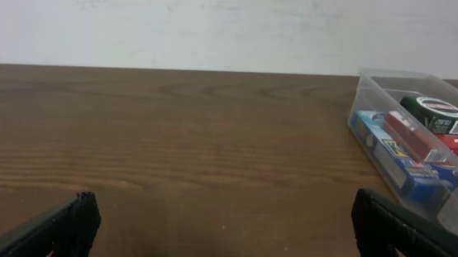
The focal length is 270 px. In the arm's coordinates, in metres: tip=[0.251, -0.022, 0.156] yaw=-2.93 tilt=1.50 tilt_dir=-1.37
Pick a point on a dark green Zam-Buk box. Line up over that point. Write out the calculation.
Dark green Zam-Buk box: at (444, 119)
Going straight down, the gripper lands: below the image
Offset right in the image ≈ 0.292 m
Offset up in the image ≈ 0.217 m
Image right, in the arm's axes = (cos(yaw), sin(yaw)) = (cos(-2.93), sin(-2.93)) = (-0.978, -0.210)
Image up, in the arm's axes = (-sin(yaw), cos(yaw)) = (0.210, -0.978)
Move = offset right × image right + offset up × image up = 0.292 × (-0.978, -0.210) + 0.217 × (0.210, -0.978) = (-0.240, -0.274) m
Target = tip + move = (0.251, -0.022) + (-0.240, -0.274) = (0.011, -0.296) m
Length of the move = √((-0.240)² + (-0.274)²) = 0.364 m
Lined up already (within 0.02 m)? 0.364 ≥ 0.02, so no
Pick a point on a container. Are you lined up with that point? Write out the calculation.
Container: at (435, 183)
Going straight down, the gripper lands: below the image
Offset right in the image ≈ 0.263 m
Offset up in the image ≈ 0.155 m
Image right, in the arm's axes = (cos(yaw), sin(yaw)) = (cos(-2.93), sin(-2.93)) = (-0.978, -0.210)
Image up, in the arm's axes = (-sin(yaw), cos(yaw)) = (0.210, -0.978)
Move = offset right × image right + offset up × image up = 0.263 × (-0.978, -0.210) + 0.155 × (0.210, -0.978) = (-0.225, -0.207) m
Target = tip + move = (0.251, -0.022) + (-0.225, -0.207) = (0.026, -0.229) m
Length of the move = √((-0.225)² + (-0.207)²) = 0.306 m
Lined up (within 0.02 m)? 0.306 ≥ 0.02, so no
